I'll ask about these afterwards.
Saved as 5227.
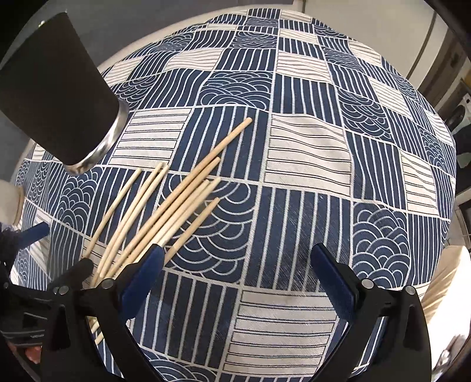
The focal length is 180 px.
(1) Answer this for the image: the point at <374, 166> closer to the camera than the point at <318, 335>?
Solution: No
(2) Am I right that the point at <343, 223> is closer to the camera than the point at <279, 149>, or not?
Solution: Yes
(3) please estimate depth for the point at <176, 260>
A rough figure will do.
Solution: Close to 12 centimetres.
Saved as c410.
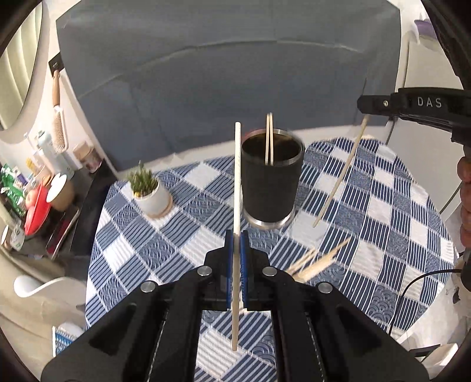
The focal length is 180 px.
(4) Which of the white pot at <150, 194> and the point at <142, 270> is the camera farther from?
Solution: The white pot at <150, 194>.
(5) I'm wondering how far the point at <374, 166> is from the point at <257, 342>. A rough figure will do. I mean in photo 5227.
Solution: They're about 18 centimetres apart.
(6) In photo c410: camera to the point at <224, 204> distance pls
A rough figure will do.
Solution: Approximately 41 centimetres.
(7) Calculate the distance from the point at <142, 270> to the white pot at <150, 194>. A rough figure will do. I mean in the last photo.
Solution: Estimated: 17 centimetres.
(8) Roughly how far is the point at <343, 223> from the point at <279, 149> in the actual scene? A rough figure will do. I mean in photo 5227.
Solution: Somewhere around 8 centimetres.
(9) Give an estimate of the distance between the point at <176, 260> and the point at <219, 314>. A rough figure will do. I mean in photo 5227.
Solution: ~5 centimetres
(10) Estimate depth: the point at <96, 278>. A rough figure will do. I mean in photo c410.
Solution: Looks like 29 centimetres.
